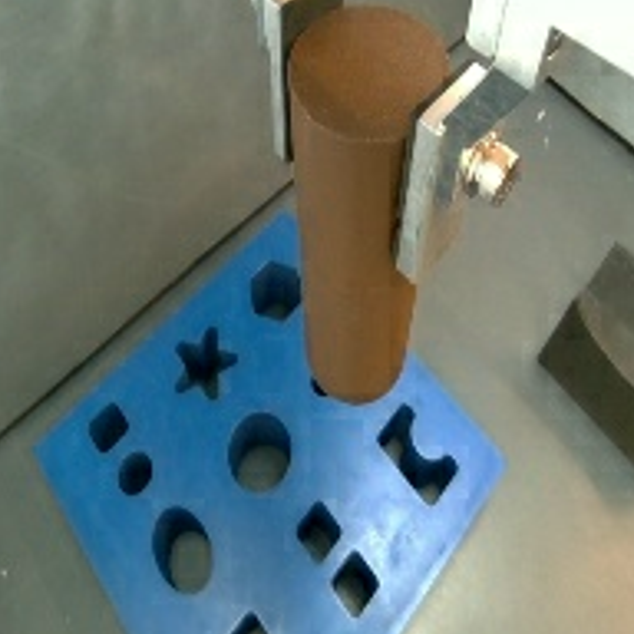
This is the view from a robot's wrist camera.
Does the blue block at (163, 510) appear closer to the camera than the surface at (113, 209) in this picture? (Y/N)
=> Y
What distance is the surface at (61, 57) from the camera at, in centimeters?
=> 38.6
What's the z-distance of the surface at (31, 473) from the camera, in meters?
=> 0.397
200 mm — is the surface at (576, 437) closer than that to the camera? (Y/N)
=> N
